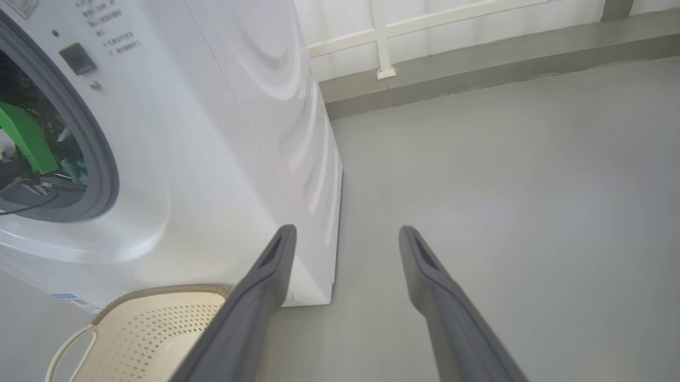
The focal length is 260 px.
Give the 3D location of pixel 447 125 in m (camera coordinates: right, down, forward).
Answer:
(0.360, -0.285, 0.851)

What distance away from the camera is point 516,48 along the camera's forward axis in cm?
94.9

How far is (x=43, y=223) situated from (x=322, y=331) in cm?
48.1

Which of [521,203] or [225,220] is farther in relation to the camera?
[521,203]

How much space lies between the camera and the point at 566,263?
0.453 metres

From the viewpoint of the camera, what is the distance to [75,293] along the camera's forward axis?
51.2 centimetres

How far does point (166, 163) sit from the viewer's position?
0.264 meters

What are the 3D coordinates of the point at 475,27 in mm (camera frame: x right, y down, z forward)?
(554, -741, 1017)

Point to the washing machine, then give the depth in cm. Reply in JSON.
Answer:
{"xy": [239, 133], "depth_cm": 26.4}

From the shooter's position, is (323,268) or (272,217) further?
(323,268)

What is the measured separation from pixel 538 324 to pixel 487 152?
47.6 cm

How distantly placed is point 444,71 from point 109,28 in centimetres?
103.8

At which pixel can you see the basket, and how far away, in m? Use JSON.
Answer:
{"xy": [159, 329], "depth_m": 0.520}

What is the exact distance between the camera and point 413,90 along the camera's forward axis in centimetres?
97.2

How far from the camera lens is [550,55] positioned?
0.854 metres

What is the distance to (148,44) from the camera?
185 mm

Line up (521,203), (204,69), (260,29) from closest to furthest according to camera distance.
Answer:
(204,69)
(260,29)
(521,203)

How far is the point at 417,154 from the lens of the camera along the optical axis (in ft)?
2.580

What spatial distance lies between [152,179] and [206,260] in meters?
0.146
